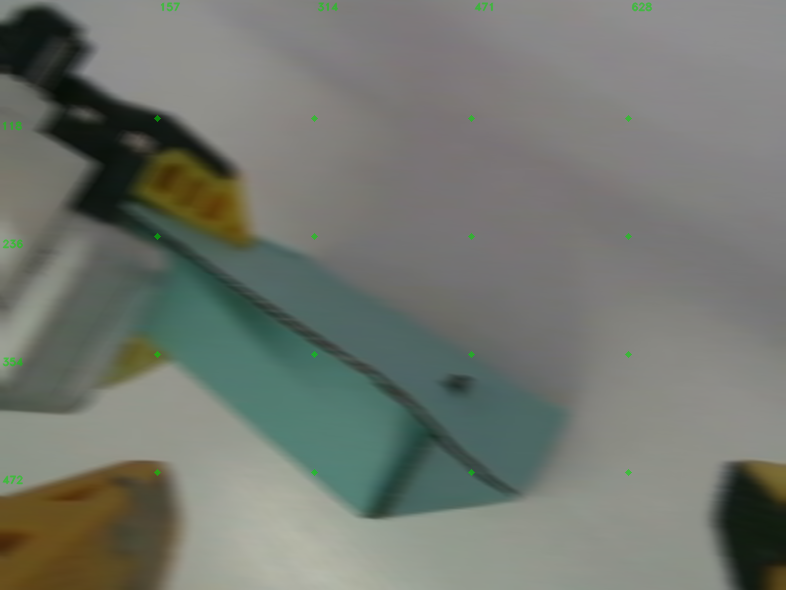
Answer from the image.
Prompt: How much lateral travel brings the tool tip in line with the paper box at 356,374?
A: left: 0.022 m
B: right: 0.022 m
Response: A

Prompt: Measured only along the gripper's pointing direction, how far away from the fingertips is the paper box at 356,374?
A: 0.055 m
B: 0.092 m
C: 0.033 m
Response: A

